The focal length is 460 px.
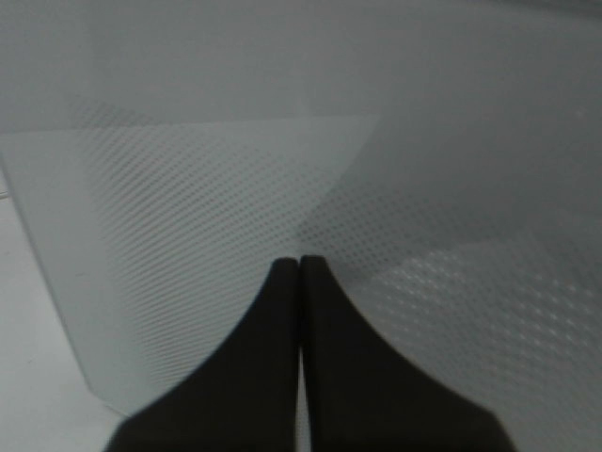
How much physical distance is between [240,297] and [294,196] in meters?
0.05

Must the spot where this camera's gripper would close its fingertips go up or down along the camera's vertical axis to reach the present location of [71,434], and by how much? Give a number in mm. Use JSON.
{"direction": "down", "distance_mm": 94}

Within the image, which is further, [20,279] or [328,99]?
[20,279]

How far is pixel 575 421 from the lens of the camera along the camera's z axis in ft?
0.35

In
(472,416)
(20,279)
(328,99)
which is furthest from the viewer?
(20,279)

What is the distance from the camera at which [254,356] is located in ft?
0.25

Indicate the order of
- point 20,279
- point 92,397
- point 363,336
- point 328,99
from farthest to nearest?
point 20,279
point 92,397
point 328,99
point 363,336

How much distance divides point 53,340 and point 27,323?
26 millimetres

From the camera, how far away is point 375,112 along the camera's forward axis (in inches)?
4.01

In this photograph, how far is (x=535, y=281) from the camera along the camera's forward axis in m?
0.10

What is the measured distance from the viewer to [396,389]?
6.5 cm

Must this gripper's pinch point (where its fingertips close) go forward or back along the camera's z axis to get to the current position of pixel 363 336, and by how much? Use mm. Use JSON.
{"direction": "back", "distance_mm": 39}

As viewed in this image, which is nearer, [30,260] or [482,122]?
[482,122]

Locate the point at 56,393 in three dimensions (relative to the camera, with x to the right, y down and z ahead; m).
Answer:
(-0.142, 0.110, 0.274)

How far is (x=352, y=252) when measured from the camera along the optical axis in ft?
0.40

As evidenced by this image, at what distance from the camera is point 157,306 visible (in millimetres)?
183

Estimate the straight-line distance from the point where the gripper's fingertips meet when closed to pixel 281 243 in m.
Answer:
0.03

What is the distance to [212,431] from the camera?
5.5cm

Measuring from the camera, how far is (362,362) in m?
0.07

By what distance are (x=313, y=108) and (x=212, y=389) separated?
67mm

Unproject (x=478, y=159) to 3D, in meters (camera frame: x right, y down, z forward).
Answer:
(0.036, -0.009, 0.095)

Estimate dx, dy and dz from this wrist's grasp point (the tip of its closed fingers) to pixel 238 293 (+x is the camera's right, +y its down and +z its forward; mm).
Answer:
(-20, -3, 33)

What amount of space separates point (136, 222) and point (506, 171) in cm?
12.1

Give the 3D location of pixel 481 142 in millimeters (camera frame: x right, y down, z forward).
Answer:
(36, -13, 93)

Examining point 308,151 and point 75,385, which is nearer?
point 308,151
